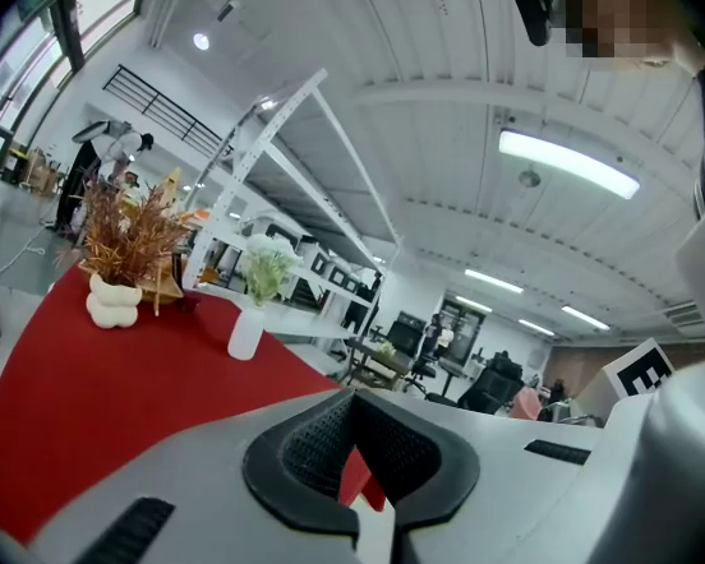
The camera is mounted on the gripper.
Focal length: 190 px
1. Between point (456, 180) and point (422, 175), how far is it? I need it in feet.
The distance is about 1.5 ft.
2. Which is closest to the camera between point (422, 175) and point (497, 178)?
Point (497, 178) is in front.
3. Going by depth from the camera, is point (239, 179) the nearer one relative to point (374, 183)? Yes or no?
yes
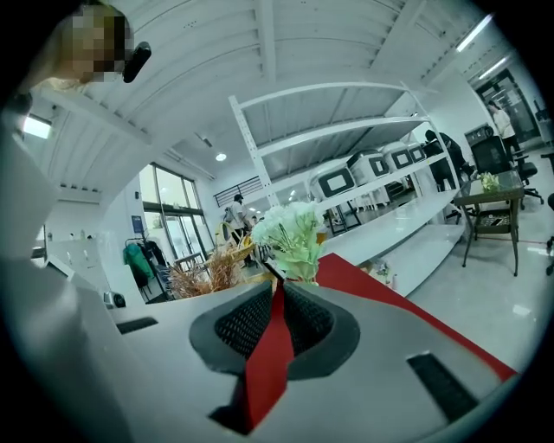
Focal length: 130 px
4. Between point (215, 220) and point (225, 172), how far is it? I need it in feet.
The distance is about 7.5 ft.
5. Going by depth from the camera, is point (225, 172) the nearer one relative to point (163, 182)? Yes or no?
no
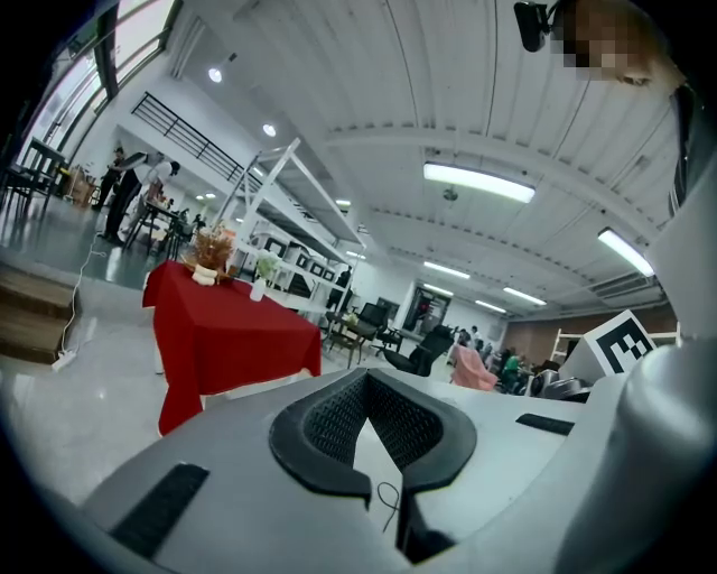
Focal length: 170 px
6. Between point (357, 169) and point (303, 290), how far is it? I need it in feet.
The distance is about 13.0 ft.
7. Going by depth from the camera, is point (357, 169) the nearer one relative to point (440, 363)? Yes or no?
yes
